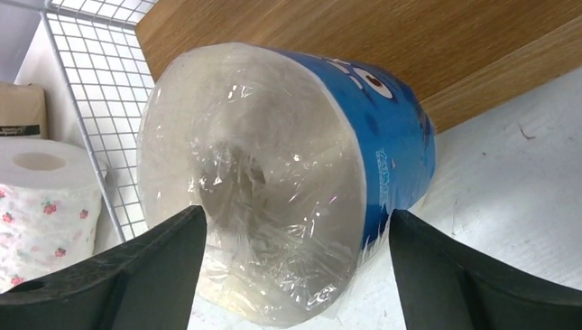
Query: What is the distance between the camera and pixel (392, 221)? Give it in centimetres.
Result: 14.3 cm
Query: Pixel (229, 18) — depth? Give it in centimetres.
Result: 27.6 cm
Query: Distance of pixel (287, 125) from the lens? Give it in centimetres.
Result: 12.9 cm
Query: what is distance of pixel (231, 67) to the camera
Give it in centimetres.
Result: 13.8 cm
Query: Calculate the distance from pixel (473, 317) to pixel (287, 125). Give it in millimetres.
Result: 78 mm
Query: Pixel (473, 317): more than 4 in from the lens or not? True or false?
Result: false
